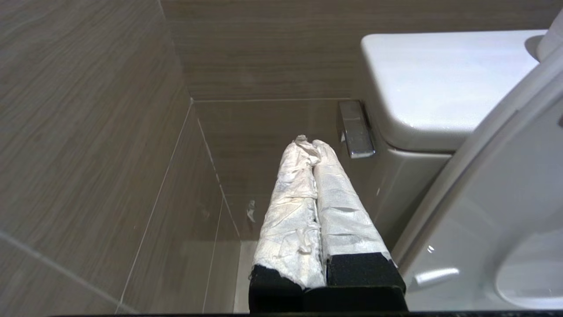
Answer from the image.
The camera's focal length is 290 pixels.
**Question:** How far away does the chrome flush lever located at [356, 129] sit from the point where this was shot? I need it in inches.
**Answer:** 12.4 inches.

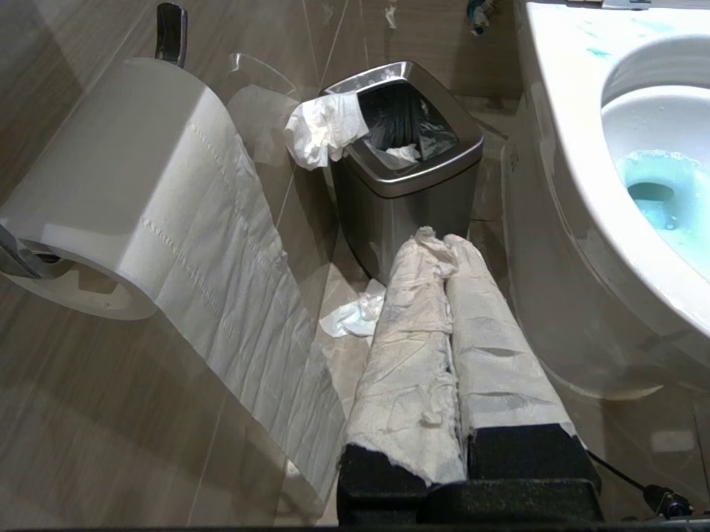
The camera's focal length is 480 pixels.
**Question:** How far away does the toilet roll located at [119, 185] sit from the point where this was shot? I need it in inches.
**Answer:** 8.4 inches.

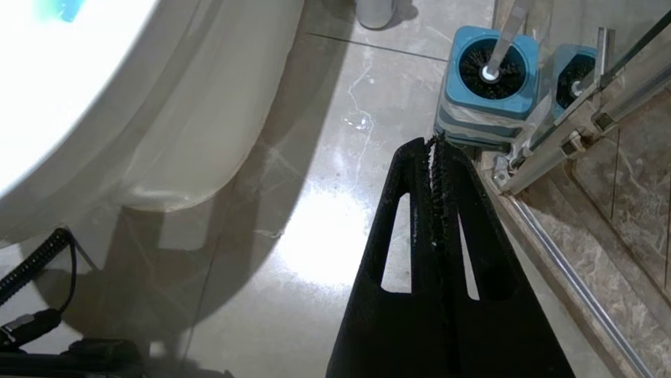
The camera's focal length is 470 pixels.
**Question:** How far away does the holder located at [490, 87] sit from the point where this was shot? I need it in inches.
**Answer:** 20.7 inches.

